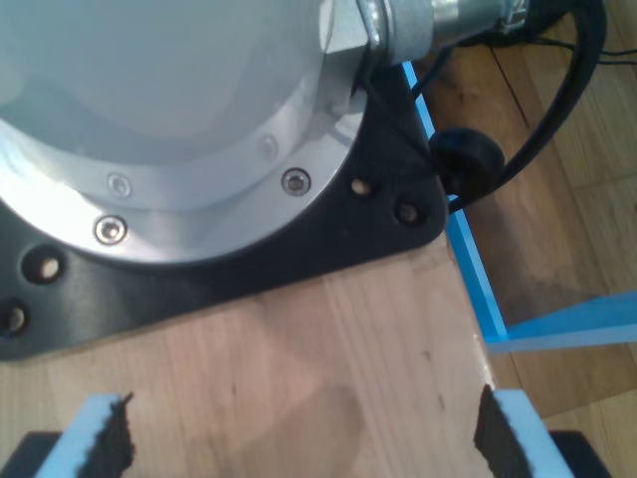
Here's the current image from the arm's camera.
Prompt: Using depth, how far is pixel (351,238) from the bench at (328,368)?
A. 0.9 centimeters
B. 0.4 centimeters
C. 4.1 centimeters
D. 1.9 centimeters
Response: C. 4.1 centimeters

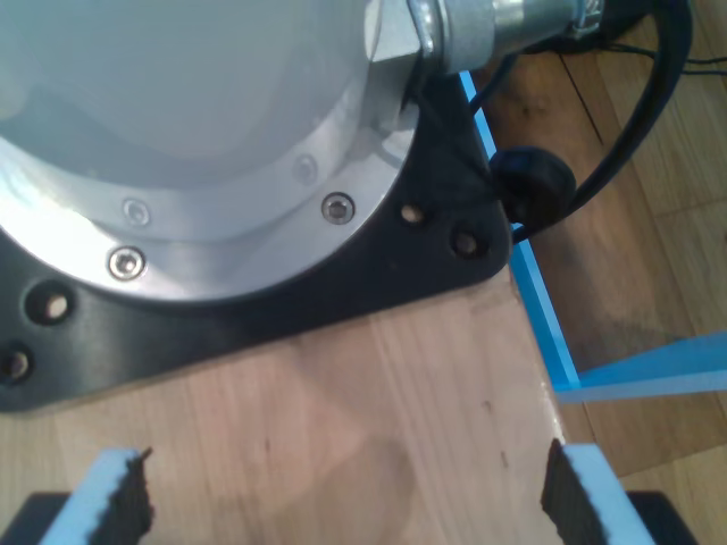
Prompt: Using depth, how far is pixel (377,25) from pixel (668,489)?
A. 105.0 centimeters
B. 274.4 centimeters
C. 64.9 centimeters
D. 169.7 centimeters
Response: A. 105.0 centimeters

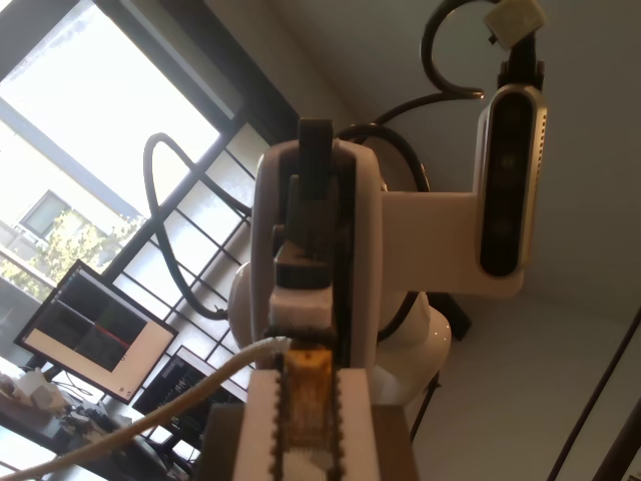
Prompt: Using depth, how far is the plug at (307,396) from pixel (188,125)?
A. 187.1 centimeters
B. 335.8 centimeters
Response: B. 335.8 centimeters

